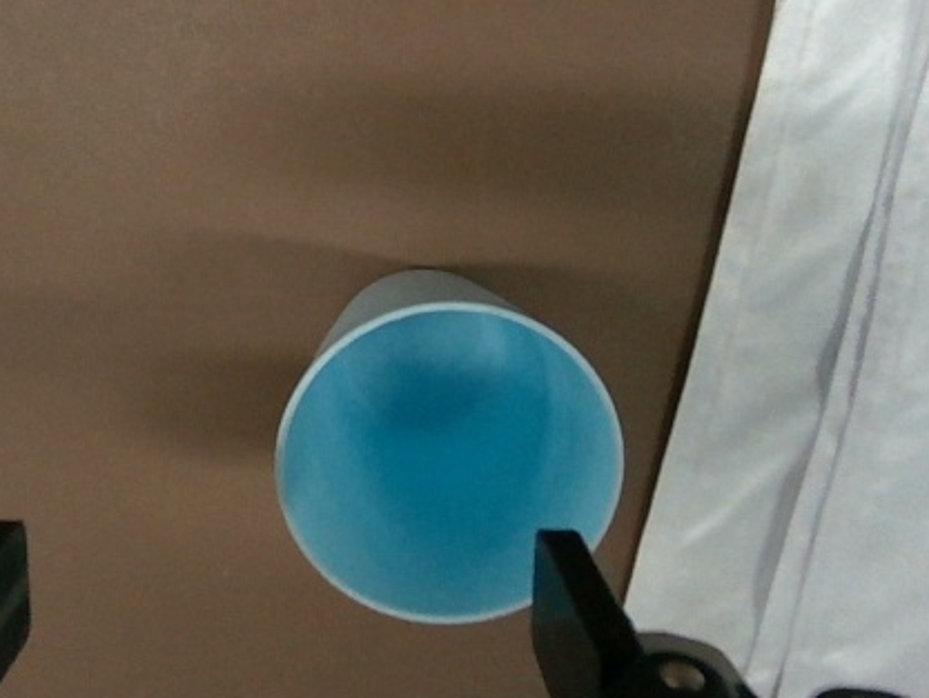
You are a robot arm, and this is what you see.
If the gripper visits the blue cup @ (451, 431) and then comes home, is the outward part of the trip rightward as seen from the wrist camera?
yes
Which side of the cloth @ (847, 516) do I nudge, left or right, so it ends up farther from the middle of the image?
left
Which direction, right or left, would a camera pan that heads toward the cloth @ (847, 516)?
right
